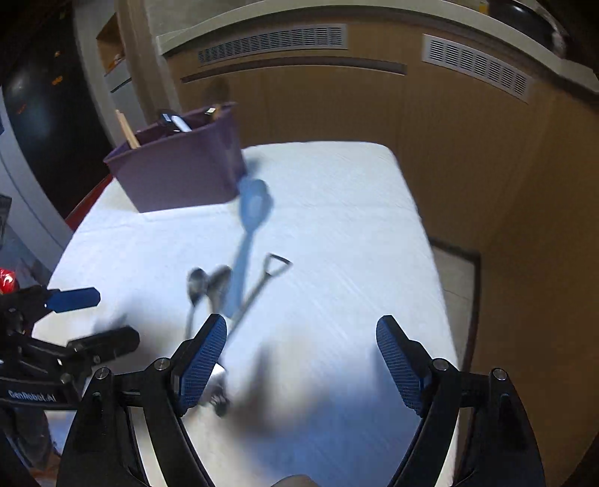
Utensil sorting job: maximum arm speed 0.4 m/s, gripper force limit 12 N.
<question>From the camera's point of view, is the surface at (303, 67) more than 120 cm away? (Y/N)</question>
<answer>N</answer>
<question>Which sits further from the lens, the surface at (473, 317) or the surface at (369, 393)?</question>
<answer>The surface at (473, 317)</answer>
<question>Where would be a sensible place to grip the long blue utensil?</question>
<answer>Around its long handle</answer>
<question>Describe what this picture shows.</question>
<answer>Black gripper jaws with blue pads reach over a white-covered table holding several utensils and a purple bin, with wooden cabinets behind.</answer>
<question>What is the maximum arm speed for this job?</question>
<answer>0.4 m/s</answer>
<question>Tell me the distance between the camera and the blue spoon at (247, 232).</question>
<answer>23.6 cm</answer>
<question>the depth at the surface at (413, 247)?</question>
<answer>20.9 cm</answer>
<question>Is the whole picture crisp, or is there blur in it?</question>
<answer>There is blur in it, and the utensils on the table look soft.</answer>
